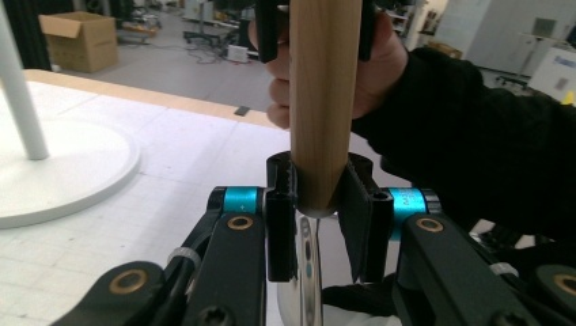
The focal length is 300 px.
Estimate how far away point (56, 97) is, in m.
0.48
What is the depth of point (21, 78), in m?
0.29
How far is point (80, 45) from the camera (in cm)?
213.2
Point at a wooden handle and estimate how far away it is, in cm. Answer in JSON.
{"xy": [325, 19], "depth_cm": 7.8}
